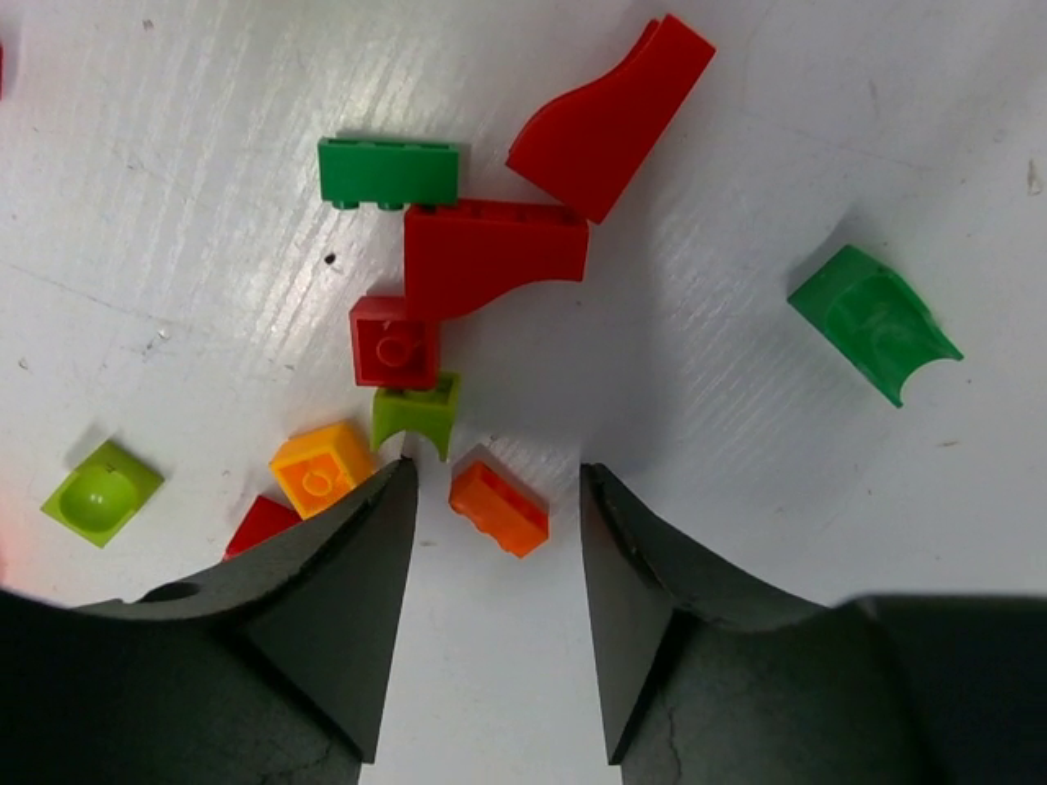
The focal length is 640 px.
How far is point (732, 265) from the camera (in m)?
0.127
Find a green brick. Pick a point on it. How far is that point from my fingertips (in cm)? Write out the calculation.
Where the fingertips would meet: pixel (495, 472), depth ≈ 14.9 cm
Green brick: pixel (395, 175), depth ≈ 11.2 cm
Ahead = object depth - fingertip depth = 11.2 - 14.9 = -3.7 cm
Right of the fingertips ≈ -1.6 cm
Down from the fingertips ≈ -5.6 cm
Distance = √(ahead² + right² + down²) = √((-3.7)² + (-1.6)² + (-5.6)²) = 6.9 cm
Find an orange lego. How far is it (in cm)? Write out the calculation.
Position in the image: (321, 465)
Edges: (283, 490), (361, 439)
Apparent span = √((361 - 283)² + (490 - 439)²) = 93 px
True span ≈ 2.0 cm
Distance from the camera = focal length × true span / apparent span = 640 × 2.0 / 93 = 13.8 cm
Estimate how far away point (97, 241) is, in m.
0.127
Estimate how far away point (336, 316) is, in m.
0.133
